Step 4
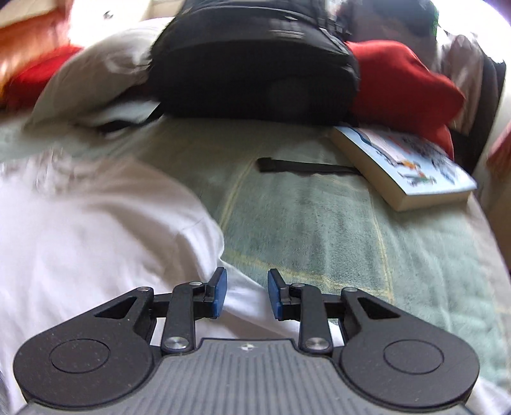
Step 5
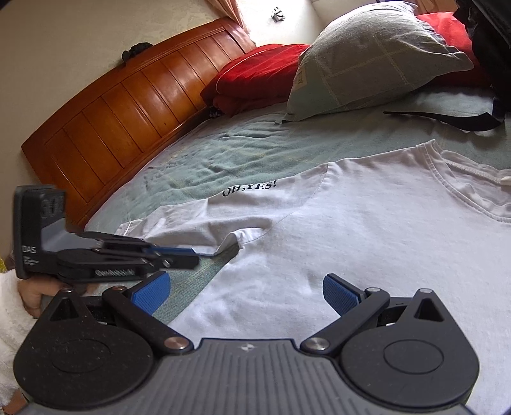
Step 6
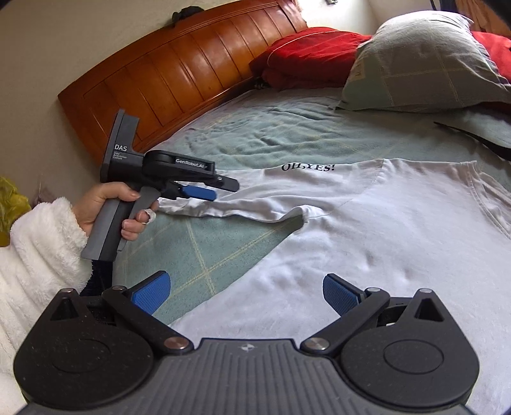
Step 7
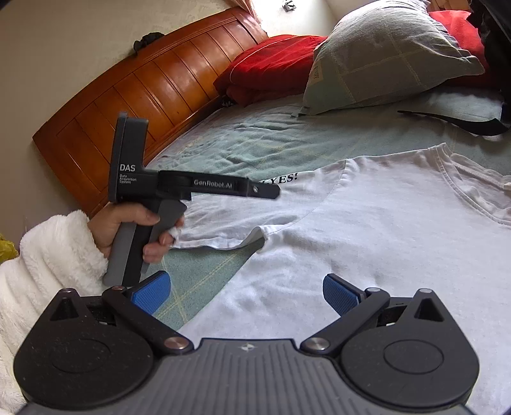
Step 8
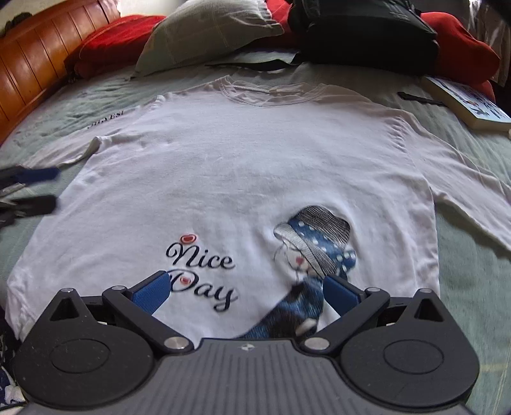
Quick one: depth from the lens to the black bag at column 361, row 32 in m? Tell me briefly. Around 0.313 m.
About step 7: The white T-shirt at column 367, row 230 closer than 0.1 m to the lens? No
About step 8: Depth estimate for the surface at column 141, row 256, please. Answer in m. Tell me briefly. Roughly 0.198 m from the viewpoint.
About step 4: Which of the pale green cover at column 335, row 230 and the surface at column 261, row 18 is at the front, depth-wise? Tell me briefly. Looks like the pale green cover at column 335, row 230.
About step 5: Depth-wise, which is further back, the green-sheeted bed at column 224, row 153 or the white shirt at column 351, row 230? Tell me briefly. The green-sheeted bed is farther.
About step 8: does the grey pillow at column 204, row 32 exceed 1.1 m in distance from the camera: No
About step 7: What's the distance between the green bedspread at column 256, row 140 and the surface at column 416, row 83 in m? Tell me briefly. Roughly 0.389 m.
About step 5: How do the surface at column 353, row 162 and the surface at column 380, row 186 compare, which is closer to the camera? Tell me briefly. The surface at column 380, row 186 is nearer the lens.
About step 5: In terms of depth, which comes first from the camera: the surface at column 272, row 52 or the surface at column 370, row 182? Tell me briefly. Closer: the surface at column 370, row 182
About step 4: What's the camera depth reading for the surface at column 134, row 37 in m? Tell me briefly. Roughly 0.428 m from the viewpoint.
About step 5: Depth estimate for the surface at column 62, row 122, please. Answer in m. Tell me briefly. The depth is 0.827 m.
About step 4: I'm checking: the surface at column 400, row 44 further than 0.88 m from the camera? No
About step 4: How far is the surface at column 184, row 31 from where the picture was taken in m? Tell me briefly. Roughly 0.260 m from the viewpoint.
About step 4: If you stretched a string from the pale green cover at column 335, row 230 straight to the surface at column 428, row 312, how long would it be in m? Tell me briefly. Around 0.119 m, point to point.
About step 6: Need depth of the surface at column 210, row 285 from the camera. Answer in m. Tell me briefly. 0.271 m.
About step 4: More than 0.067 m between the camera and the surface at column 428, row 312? Yes
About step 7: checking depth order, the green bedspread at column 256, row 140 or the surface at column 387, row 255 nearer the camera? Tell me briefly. Pretty sure it's the surface at column 387, row 255.
